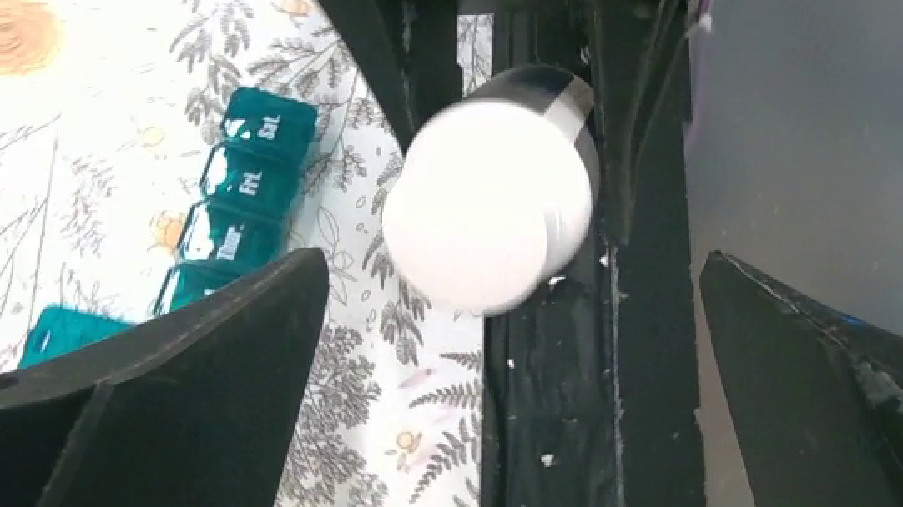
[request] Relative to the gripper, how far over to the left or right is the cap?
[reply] left by 0.005 m
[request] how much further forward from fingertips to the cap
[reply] 0.005 m
